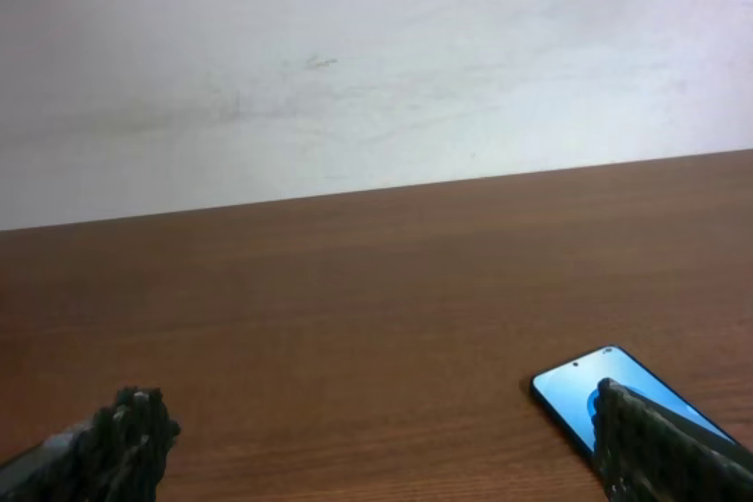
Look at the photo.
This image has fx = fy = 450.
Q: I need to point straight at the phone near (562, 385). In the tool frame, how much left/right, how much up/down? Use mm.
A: right by 116 mm, down by 135 mm
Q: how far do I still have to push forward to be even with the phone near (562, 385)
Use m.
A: about 0.155 m
